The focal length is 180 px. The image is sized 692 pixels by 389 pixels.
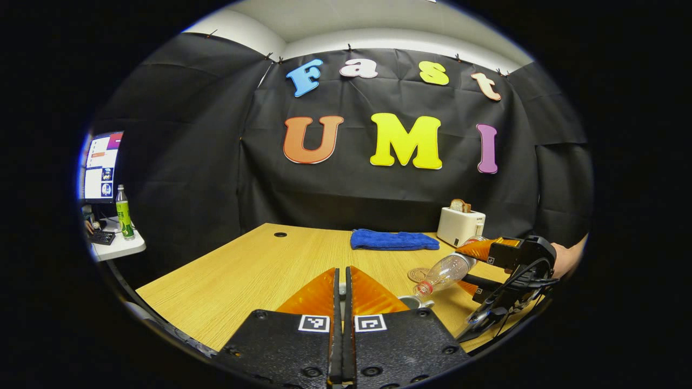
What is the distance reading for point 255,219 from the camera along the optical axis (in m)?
0.82

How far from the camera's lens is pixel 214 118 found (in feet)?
1.90

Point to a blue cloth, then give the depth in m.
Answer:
[394, 240], 0.590 m

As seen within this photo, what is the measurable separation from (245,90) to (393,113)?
34.20 inches

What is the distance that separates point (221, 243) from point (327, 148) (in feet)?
2.49

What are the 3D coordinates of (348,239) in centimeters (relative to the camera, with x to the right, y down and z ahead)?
(1.8, 17.9, 65.1)

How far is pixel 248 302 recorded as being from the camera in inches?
8.70

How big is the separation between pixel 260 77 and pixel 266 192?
2.964 feet

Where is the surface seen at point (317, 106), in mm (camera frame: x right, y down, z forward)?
(-144, -558, 799)

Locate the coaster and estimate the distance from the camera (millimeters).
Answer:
[418,274], 374 millimeters

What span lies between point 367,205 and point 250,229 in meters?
0.63

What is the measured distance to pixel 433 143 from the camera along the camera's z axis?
2.259 ft

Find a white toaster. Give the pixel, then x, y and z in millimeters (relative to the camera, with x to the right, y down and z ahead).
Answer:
(460, 226), at (432, 117, 528)

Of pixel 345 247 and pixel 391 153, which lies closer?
pixel 345 247

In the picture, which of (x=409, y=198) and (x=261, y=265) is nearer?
(x=261, y=265)

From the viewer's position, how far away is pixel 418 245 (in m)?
0.55

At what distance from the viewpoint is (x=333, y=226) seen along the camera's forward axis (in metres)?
0.78

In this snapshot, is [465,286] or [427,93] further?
[427,93]

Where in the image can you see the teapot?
(415, 301)

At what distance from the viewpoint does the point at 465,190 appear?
0.67 m

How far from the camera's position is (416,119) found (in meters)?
0.70
